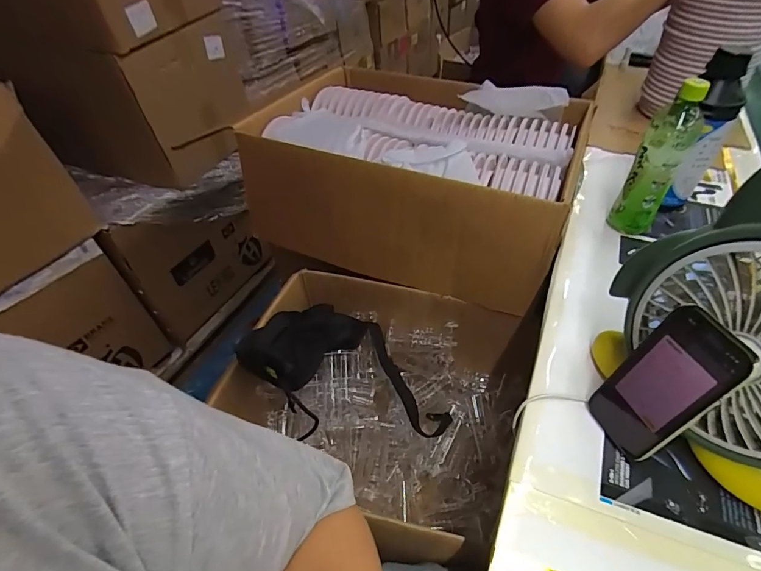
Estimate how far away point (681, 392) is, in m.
0.361
